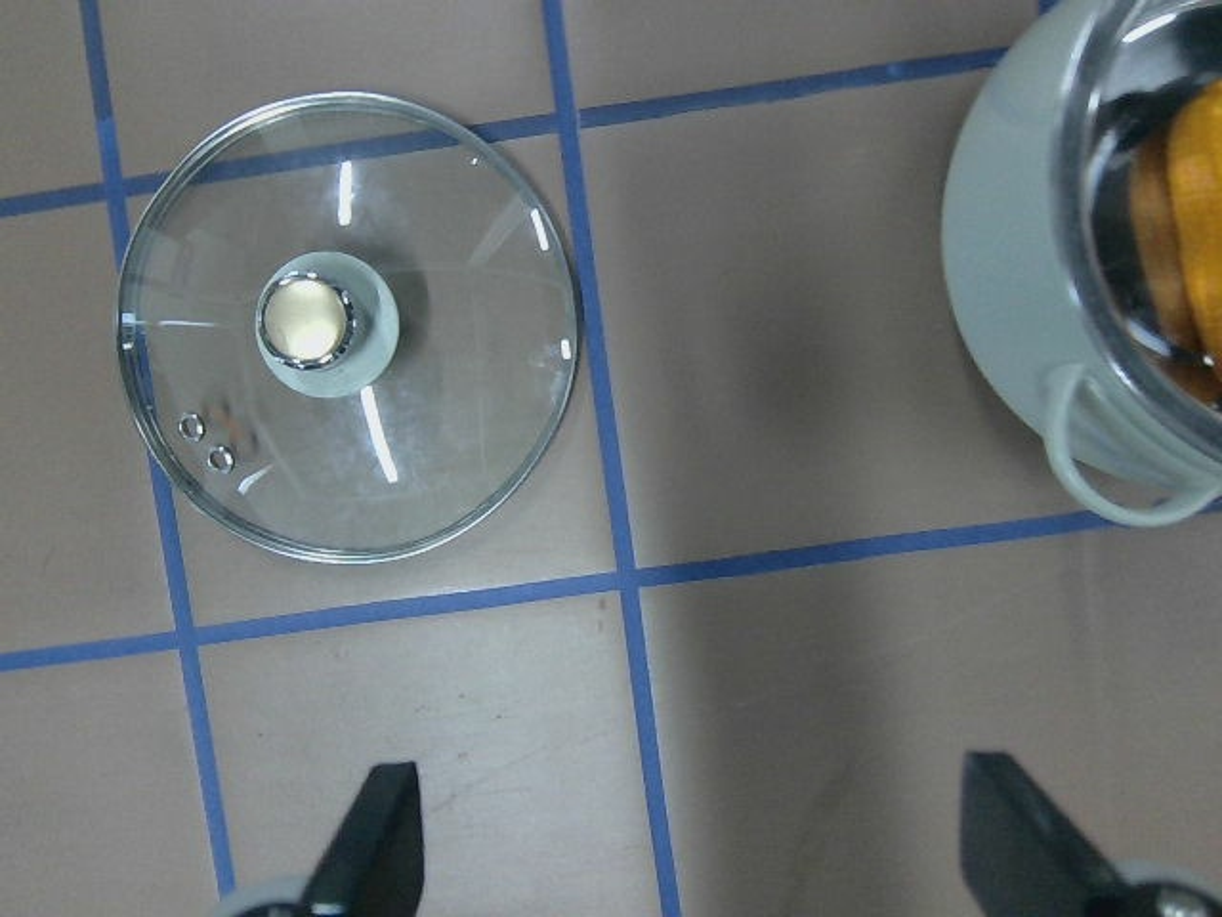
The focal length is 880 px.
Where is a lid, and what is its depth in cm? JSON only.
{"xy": [350, 304], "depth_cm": 40.3}
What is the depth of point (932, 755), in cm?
46.2
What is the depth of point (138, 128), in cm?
45.6
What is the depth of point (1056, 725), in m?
0.459
